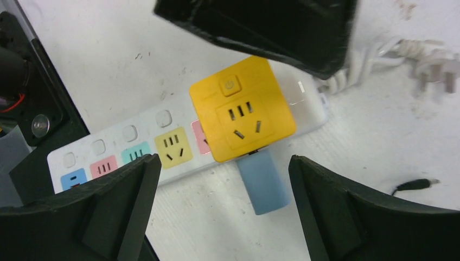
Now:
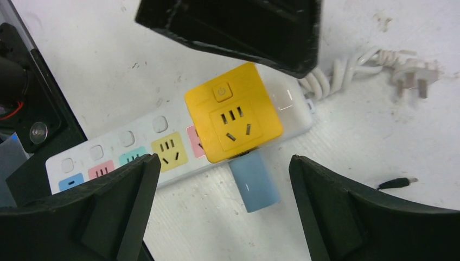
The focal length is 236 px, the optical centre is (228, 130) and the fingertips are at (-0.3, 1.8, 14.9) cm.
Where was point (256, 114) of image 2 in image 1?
[267, 110]
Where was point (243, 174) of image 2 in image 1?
[251, 173]
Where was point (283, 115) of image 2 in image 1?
[296, 111]
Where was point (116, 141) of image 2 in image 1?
[118, 136]
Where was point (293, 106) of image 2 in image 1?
[306, 101]
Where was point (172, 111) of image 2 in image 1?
[177, 105]
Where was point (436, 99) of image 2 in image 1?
out of view
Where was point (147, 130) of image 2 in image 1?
[151, 124]
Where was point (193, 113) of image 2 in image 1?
[198, 107]
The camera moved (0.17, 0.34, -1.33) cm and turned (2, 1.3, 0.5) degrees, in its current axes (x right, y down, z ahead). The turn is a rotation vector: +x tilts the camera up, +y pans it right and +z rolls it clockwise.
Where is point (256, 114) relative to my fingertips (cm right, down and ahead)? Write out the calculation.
Match in image 1: (267, 110)
Lens distortion: small
Corrected for the turn = (267, 110) rotated by (-2, -1.3, -0.5) degrees = (261, 118)
Shift in x = 261 − 256 = 5 px, too small to triangulate
Estimated depth ≈ 16.8 cm
Right of the camera = (x − centre x) × depth ÷ focal length = (256 − 228) × 16.8 ÷ 236 = 2.0 cm
Down from the camera = (y − centre y) × depth ÷ focal length = (114 − 130) × 16.8 ÷ 236 = -1.1 cm
From the fingertips = (right, down, depth) − fingertips = (2.0, -1.1, 16.8) − (-0.3, 1.8, 14.9) = (2.3, -2.9, 1.9) cm
Between the fingers? no
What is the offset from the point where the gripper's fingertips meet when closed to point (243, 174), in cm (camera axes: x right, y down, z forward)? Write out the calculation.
Match in image 1: (251, 173)
Lens distortion: small
Corrected for the turn = (251, 173) rotated by (-2, -1.3, -0.5) degrees = (246, 181)
Shift in y = 181 − 174 = 7 px, too small to triangulate
Estimated depth ≈ 18.4 cm
Right of the camera = (x − centre x) × depth ÷ focal length = (243 − 228) × 18.4 ÷ 236 = 1.2 cm
Down from the camera = (y − centre y) × depth ÷ focal length = (174 − 130) × 18.4 ÷ 236 = 3.4 cm
From the fingertips = (right, down, depth) − fingertips = (1.2, 3.4, 18.4) − (-0.3, 1.8, 14.9) = (1.5, 1.6, 3.5) cm
Between the fingers? no
